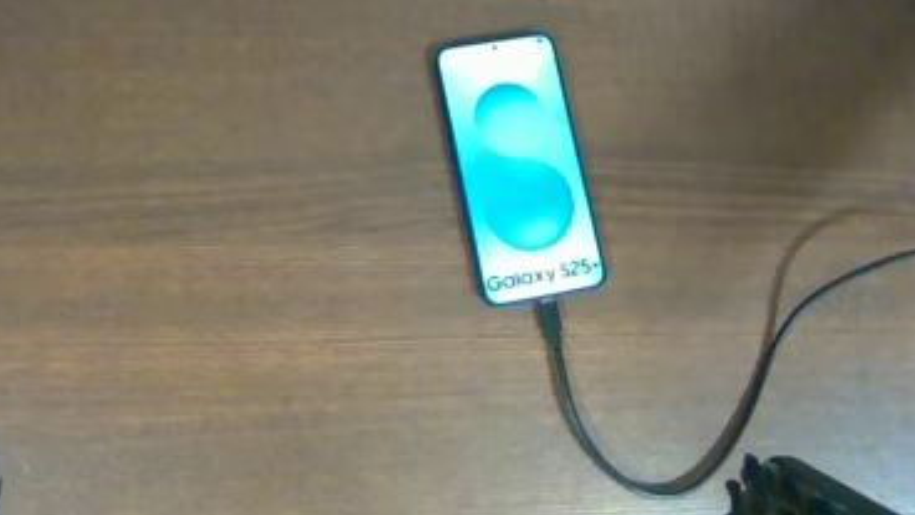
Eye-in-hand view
> What's the biggest dimension of the phone (millimeters)? Reply in plain English.
The span of the phone along its longest direction is 160 millimetres.
> What's the depth to the phone (millimeters)? Reply in plain English.
The phone is at a depth of 489 millimetres.
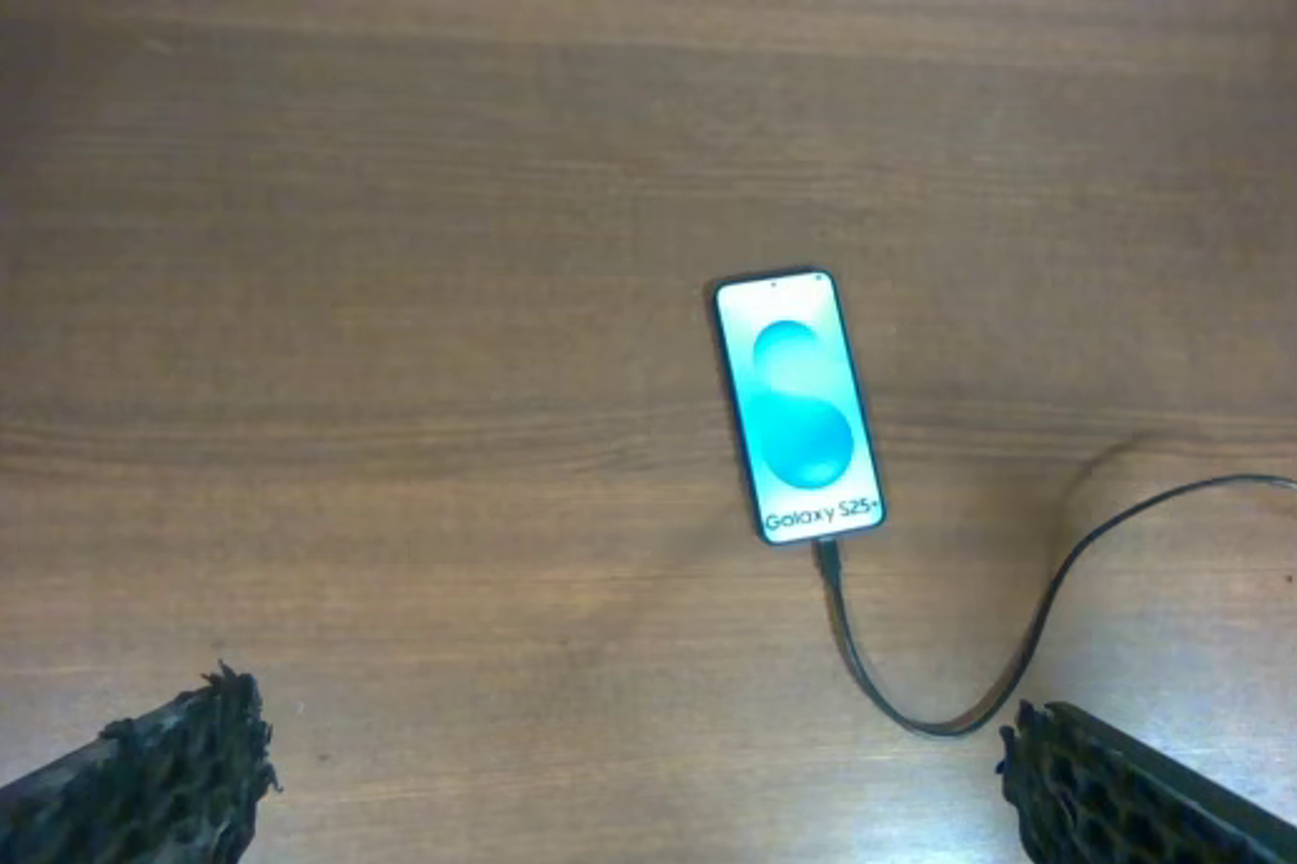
> What's the depth to the phone (millimeters)? Reply in plain English.
The phone is at a depth of 492 millimetres.
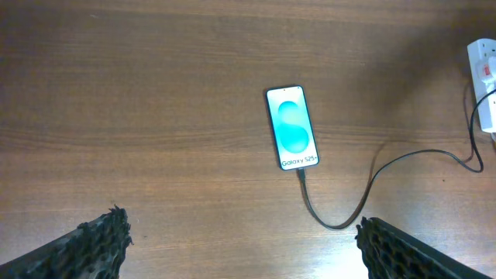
> What's the depth to the phone (millimeters)? Reply in plain English.
The phone is at a depth of 492 millimetres.
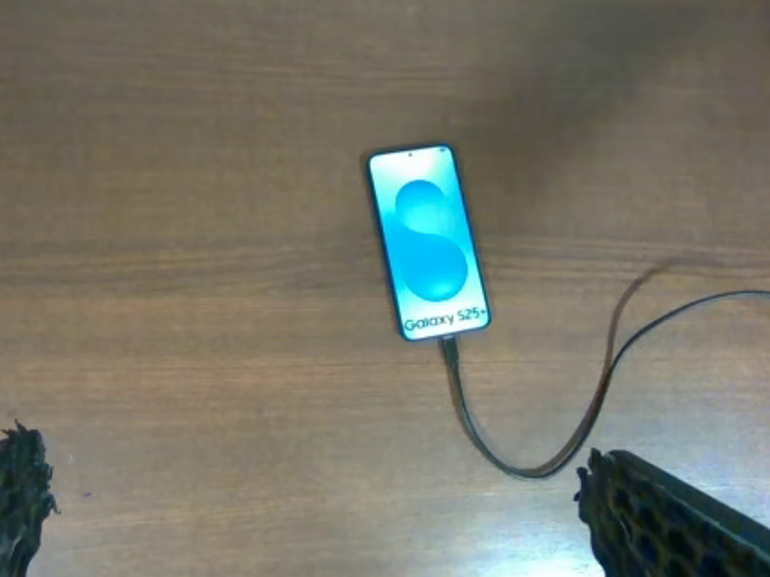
> What's the depth to the phone (millimeters)? Reply in plain English.
The phone is at a depth of 492 millimetres.
